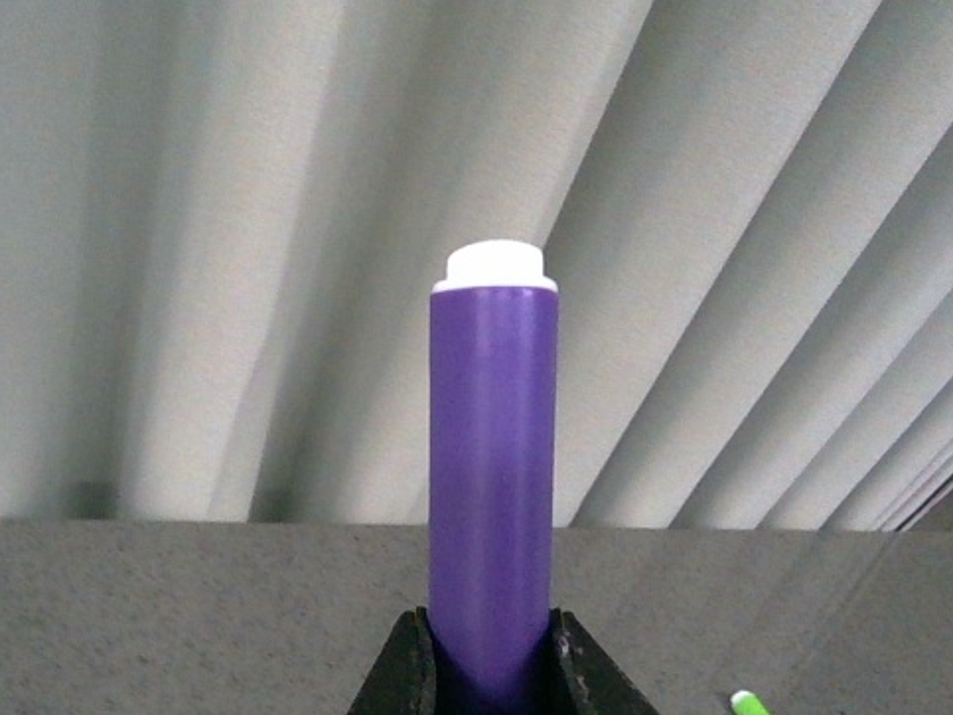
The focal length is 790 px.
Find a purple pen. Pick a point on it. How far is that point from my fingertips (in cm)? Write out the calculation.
Where the fingertips would meet: pixel (477, 643), depth ≈ 10.2 cm
Purple pen: pixel (494, 309), depth ≈ 8.7 cm
Ahead = object depth − fingertip depth = 8.7 − 10.2 = -1.5 cm
Right of the fingertips ≈ 0.1 cm
Down from the fingertips ≈ -4.0 cm
Distance = √(ahead² + right² + down²) = √((-1.5)² + 0.1² + (-4.0)²) = 4.3 cm
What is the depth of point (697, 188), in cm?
41.7
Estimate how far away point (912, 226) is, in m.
0.496
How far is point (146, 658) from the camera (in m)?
0.377
